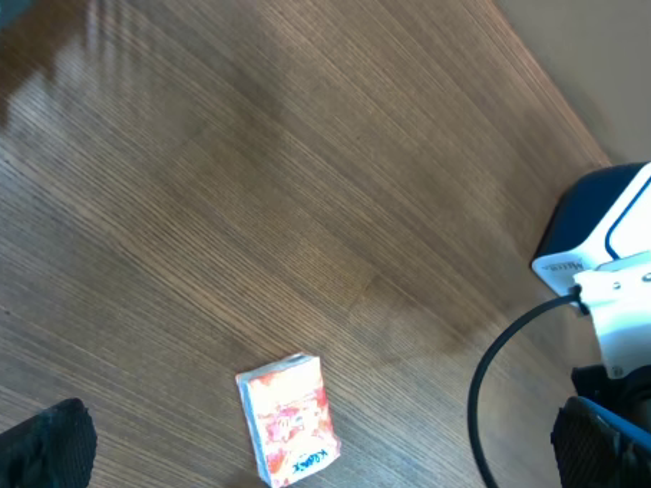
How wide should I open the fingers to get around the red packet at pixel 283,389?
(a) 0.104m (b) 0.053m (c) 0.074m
b
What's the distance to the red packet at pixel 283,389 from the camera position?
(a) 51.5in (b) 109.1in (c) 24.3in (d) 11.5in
d
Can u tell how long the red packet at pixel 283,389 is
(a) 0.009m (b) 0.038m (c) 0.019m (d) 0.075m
d
